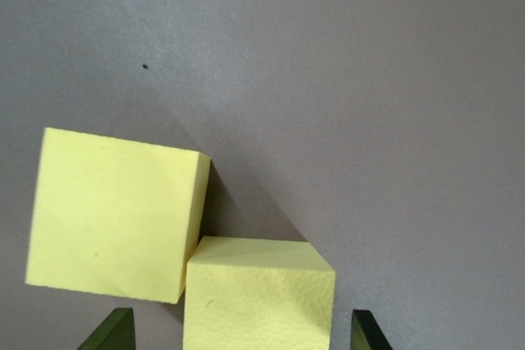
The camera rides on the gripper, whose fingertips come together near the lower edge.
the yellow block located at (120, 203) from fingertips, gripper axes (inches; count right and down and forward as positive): (-1.8, -2.4, -0.6)
